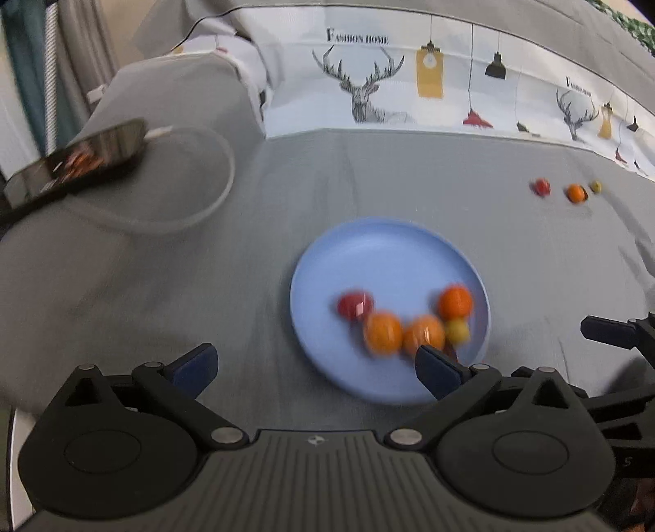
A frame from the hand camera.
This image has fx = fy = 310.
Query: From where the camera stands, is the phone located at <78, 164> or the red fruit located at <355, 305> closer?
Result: The phone.
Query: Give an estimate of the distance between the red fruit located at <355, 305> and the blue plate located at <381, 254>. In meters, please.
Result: 0.083 m.
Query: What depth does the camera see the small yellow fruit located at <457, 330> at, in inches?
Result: 10.4 in.
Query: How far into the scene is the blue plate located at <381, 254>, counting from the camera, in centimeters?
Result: 33.0 cm.
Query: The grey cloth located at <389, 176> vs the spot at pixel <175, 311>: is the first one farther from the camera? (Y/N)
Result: Y.
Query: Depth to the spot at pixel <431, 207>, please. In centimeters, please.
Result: 39.1 cm.
